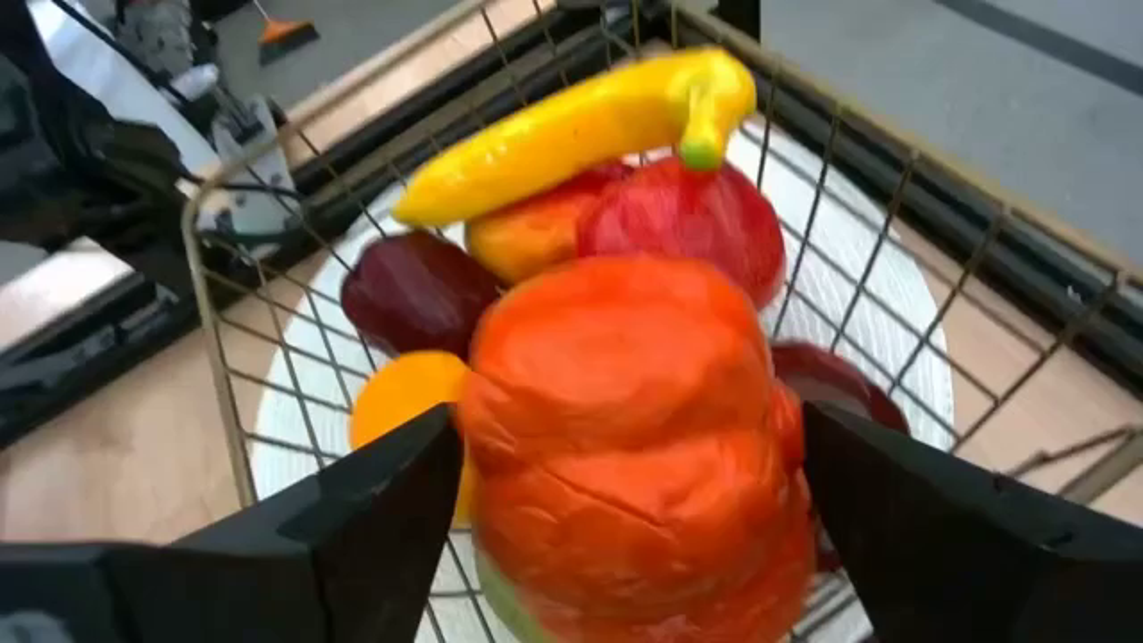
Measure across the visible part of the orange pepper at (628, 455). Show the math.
Physical size ≈ 5.7 cm
Edge pixels: (473, 472), (800, 437)
Apparent size = √((800 − 473)² + (472 − 437)²) = 329 px
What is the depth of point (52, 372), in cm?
37.7
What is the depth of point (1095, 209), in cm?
111.9
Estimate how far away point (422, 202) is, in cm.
28.0
